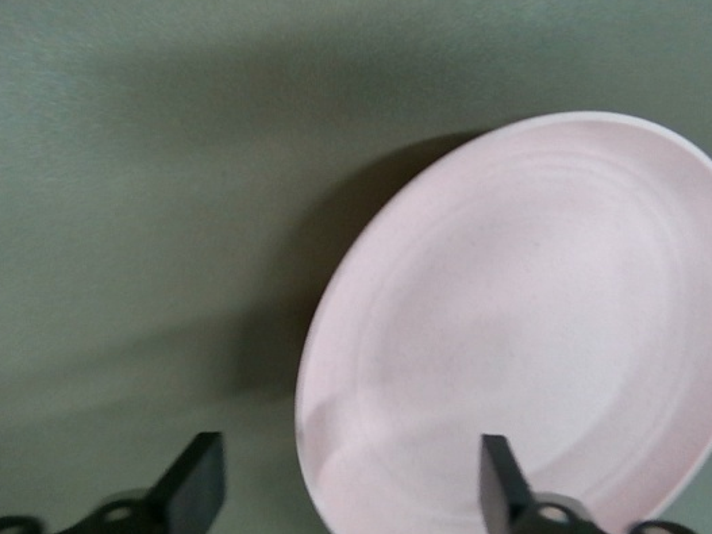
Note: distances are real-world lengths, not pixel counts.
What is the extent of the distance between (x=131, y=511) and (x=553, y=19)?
0.644 ft

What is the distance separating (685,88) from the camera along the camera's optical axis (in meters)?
0.204

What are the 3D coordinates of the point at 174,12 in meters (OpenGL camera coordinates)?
(-0.052, 0.074, -0.155)

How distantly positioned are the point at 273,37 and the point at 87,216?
80 millimetres

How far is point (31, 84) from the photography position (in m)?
0.152

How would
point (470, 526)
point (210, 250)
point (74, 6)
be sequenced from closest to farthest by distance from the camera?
point (74, 6) → point (210, 250) → point (470, 526)

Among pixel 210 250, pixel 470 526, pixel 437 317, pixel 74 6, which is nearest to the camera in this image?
pixel 74 6

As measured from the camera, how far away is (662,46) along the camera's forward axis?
0.644 ft

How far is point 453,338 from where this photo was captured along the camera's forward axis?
205 millimetres

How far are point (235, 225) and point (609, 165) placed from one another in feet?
0.457

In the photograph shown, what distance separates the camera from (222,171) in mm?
170

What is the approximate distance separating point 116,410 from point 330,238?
9.5 cm

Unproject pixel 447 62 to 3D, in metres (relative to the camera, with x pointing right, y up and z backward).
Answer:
(0.031, 0.070, -0.178)

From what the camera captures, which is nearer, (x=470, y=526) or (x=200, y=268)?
(x=200, y=268)

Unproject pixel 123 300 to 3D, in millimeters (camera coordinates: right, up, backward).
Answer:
(-76, -11, -175)

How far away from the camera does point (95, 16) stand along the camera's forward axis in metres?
0.151

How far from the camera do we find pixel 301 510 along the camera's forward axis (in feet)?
0.713

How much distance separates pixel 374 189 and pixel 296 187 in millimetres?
28

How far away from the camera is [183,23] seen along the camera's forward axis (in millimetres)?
156

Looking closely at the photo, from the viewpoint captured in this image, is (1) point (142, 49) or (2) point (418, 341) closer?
(1) point (142, 49)

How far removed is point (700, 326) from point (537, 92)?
0.130 meters

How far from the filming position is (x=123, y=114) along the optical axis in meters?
0.159

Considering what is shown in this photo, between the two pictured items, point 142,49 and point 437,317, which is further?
point 437,317
